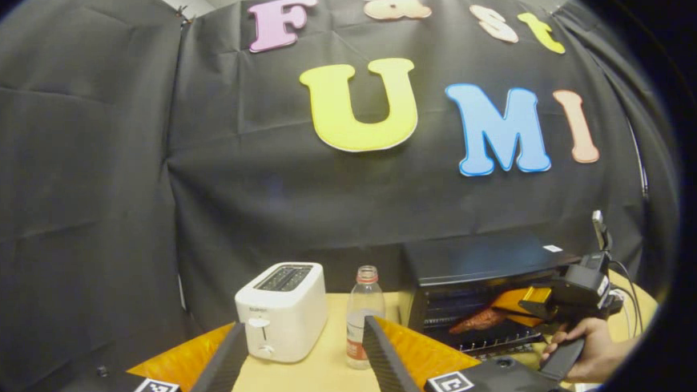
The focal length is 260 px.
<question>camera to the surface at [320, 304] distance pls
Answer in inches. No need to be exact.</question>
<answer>Its depth is about 21 inches.</answer>
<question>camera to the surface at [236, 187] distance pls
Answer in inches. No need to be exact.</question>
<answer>Its depth is about 29 inches.</answer>
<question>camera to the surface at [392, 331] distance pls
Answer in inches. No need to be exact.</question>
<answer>Its depth is about 5 inches.</answer>
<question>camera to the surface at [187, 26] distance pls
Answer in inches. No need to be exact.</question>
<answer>Its depth is about 31 inches.</answer>
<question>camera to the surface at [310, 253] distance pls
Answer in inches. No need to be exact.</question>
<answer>Its depth is about 29 inches.</answer>
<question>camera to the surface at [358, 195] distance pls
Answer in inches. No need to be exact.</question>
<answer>Its depth is about 29 inches.</answer>
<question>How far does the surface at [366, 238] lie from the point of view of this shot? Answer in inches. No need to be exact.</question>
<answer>Close to 29 inches.</answer>
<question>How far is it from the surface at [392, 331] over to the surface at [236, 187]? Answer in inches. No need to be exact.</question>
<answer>Around 29 inches.</answer>
